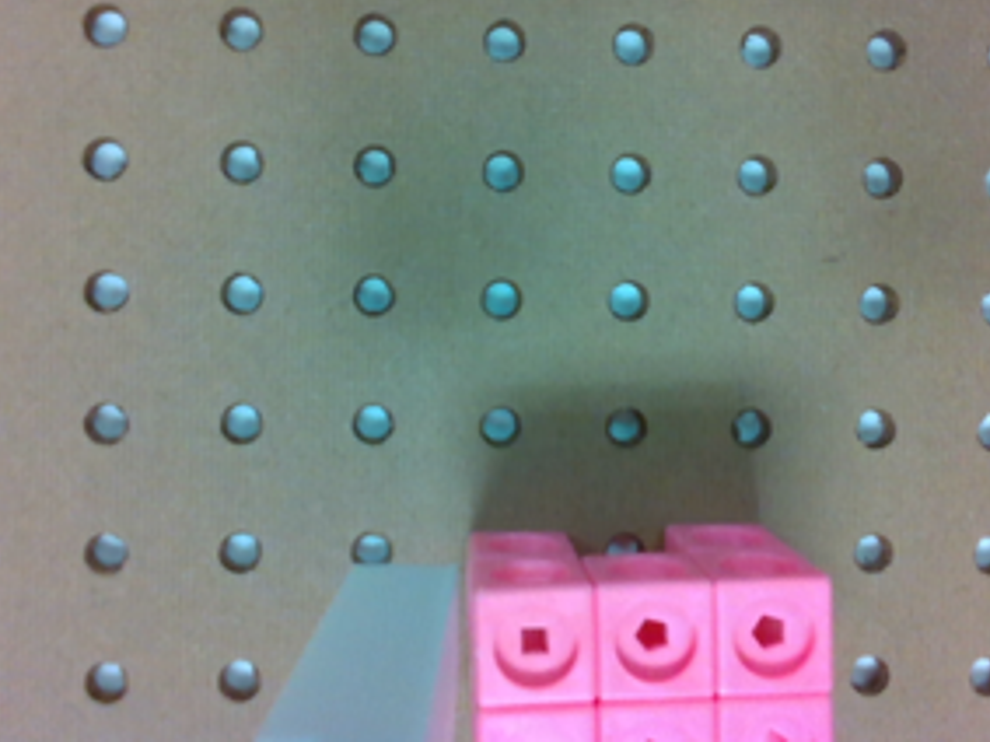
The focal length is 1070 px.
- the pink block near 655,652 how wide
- Approximately 19 millimetres
